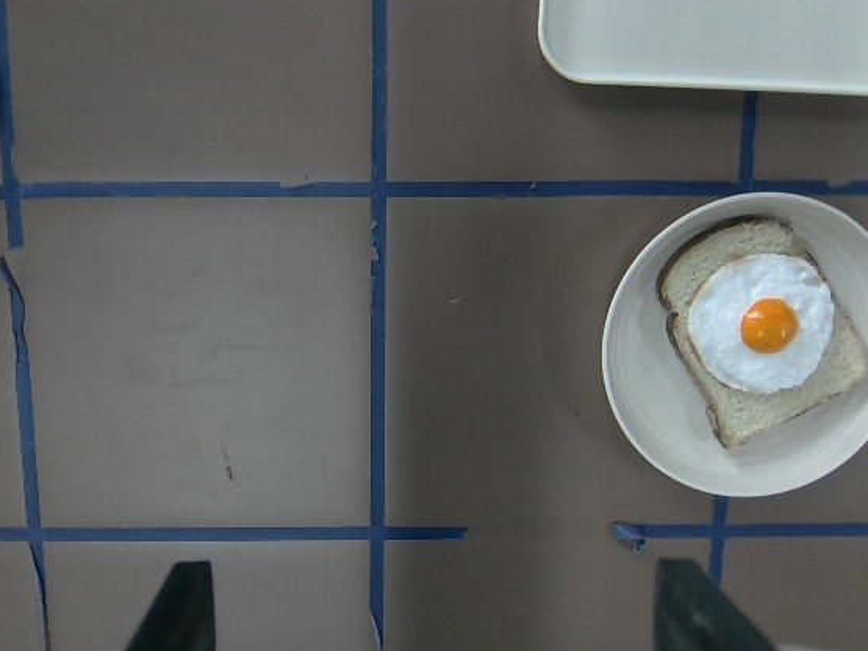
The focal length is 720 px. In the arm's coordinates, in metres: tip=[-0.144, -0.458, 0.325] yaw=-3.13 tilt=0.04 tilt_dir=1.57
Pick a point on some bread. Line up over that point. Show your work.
Bread: at (740, 413)
Going straight down, the gripper lands at: (390, 332)
Error right in the picture ≈ 0.231 m
Error up in the picture ≈ -0.055 m
Picture right, in the arm's axes = (cos(yaw), sin(yaw)) = (cos(-3.13), sin(-3.13)) = (-1.000, -0.012)
Picture up, in the arm's axes = (-sin(yaw), cos(yaw)) = (0.012, -1.000)
Move = error right × picture right + error up × picture up = 0.231 × (-1.000, -0.012) + (-0.055) × (0.012, -1.000) = (-0.232, 0.052) m
Target = tip + move = (-0.144, -0.458) + (-0.232, 0.052) = (-0.376, -0.406) m
Length of the move = √((-0.232)² + 0.052²) = 0.238 m
Lined up before the move (within 0.02 m)? 0.238 ≥ 0.02, so no
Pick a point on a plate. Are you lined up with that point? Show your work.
Plate: at (657, 406)
Going straight down, the gripper lands at: (390, 332)
Error right in the picture ≈ 0.181 m
Error up in the picture ≈ -0.051 m
Picture right, in the arm's axes = (cos(yaw), sin(yaw)) = (cos(-3.13), sin(-3.13)) = (-1.000, -0.012)
Picture up, in the arm's axes = (-sin(yaw), cos(yaw)) = (0.012, -1.000)
Move = error right × picture right + error up × picture up = 0.181 × (-1.000, -0.012) + (-0.051) × (0.012, -1.000) = (-0.182, 0.049) m
Target = tip + move = (-0.144, -0.458) + (-0.182, 0.049) = (-0.326, -0.409) m
Length of the move = √((-0.182)² + 0.049²) = 0.188 m
Lined up (within 0.02 m)? 0.188 ≥ 0.02, so no
